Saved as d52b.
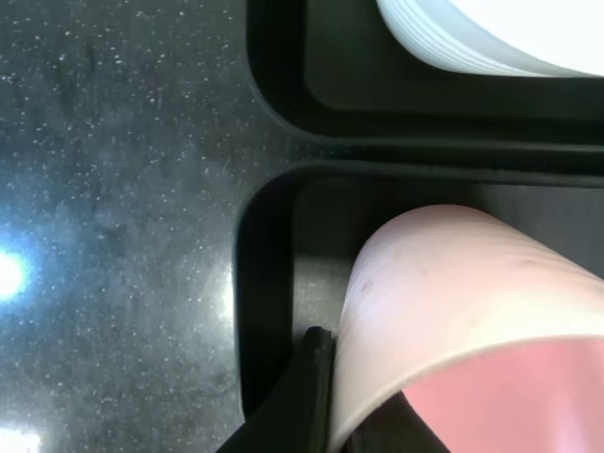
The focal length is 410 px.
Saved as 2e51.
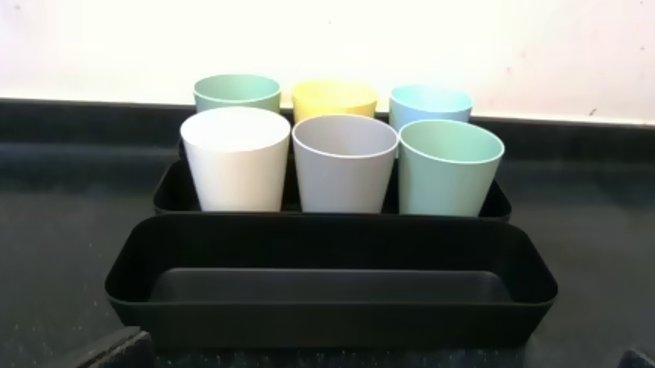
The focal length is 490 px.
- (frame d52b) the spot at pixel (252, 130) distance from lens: 6.4 inches
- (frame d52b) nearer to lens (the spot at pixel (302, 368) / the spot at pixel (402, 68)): The spot at pixel (302, 368)
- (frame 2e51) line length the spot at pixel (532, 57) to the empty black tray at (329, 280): 12.7 inches
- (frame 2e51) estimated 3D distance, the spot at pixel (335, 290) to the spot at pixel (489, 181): 5.5 inches
